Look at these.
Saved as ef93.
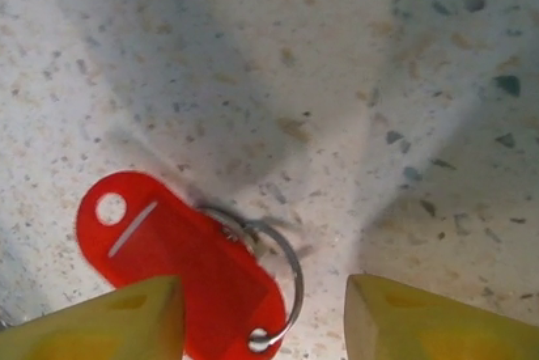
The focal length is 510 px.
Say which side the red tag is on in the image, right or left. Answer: left
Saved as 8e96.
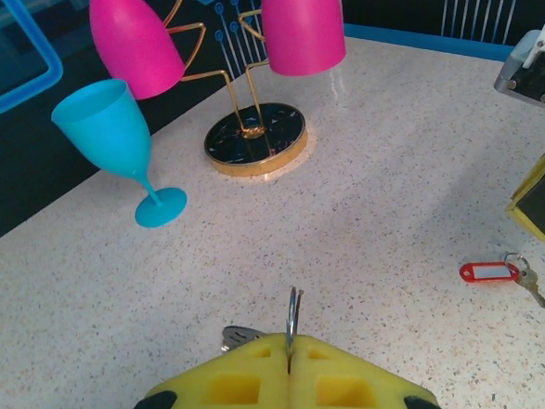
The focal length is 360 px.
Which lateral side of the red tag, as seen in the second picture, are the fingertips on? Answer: left
